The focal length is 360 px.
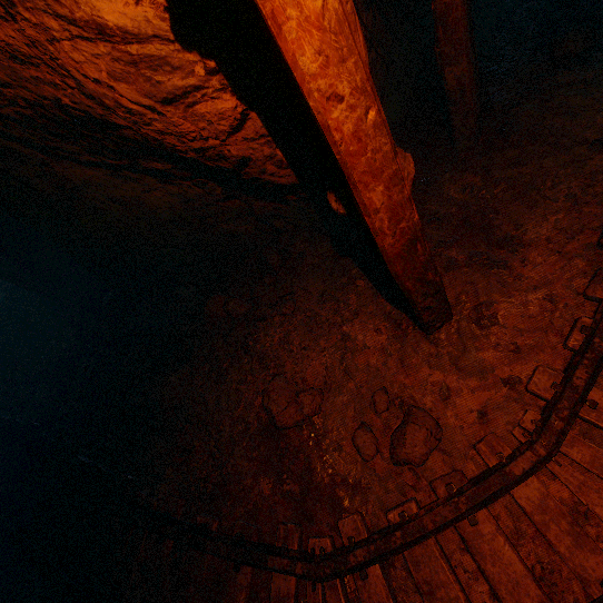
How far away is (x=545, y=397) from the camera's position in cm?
227

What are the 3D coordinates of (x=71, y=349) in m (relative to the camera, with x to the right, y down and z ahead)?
(-3.26, 0.69, 5.17)

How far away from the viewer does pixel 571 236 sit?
8.79ft

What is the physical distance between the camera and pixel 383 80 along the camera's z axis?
3553 mm

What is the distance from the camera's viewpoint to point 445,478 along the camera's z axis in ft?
7.67

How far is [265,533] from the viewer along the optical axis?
9.25ft

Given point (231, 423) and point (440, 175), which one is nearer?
point (231, 423)

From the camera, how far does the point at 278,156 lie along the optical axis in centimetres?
254

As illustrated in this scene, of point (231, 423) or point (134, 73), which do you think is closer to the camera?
point (134, 73)

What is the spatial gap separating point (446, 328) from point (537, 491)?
1.17 meters

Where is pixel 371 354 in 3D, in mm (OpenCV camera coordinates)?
(599, 451, 3029)

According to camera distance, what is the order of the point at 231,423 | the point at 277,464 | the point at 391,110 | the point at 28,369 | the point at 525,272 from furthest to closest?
1. the point at 28,369
2. the point at 391,110
3. the point at 231,423
4. the point at 277,464
5. the point at 525,272

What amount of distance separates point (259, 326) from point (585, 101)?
3.46 meters

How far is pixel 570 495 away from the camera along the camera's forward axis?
206 centimetres

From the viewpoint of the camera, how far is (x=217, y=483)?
3.21 meters

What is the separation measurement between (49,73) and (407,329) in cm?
297

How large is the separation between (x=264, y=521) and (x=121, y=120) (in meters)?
3.09

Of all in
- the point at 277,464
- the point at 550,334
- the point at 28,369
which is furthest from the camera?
the point at 28,369

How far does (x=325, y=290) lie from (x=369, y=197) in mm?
2125

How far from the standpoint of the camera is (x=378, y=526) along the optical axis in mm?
2531

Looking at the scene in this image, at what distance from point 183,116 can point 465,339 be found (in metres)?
2.48

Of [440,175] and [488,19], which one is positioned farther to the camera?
[488,19]

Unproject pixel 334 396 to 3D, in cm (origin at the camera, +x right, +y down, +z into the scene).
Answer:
(28, 80, 299)
